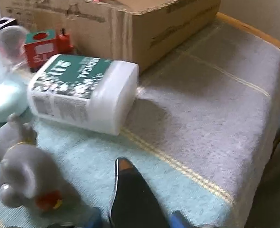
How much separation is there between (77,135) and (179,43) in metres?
0.185

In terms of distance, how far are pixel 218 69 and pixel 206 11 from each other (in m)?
0.109

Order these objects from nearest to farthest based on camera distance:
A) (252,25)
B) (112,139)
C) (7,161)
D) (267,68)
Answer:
(7,161)
(112,139)
(267,68)
(252,25)

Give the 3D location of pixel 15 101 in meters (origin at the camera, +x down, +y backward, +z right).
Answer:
(-0.015, -0.204, -0.114)

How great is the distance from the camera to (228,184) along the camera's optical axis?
18.0 centimetres

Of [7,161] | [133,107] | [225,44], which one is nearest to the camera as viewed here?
[7,161]

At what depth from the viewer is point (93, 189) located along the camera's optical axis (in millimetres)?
171

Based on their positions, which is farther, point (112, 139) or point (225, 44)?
point (225, 44)

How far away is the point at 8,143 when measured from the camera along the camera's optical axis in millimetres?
143

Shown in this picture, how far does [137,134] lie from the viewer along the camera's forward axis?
0.684 ft

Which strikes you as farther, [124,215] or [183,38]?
[183,38]

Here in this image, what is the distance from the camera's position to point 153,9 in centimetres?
21.2

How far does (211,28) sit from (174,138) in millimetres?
245

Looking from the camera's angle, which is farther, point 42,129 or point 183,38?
point 183,38

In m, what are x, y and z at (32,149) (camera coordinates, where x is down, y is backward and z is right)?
(0.020, -0.134, -0.065)

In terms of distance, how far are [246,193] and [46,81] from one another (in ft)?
0.636

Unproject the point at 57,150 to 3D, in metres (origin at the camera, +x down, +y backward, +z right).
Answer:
(0.029, -0.192, -0.069)

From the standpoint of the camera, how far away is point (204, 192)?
17.4 cm

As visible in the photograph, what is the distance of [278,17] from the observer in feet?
2.413

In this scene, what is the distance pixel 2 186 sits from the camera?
0.413 feet

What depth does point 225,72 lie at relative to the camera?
285 millimetres

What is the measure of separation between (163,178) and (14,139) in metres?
0.114

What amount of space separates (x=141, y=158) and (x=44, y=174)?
85 millimetres
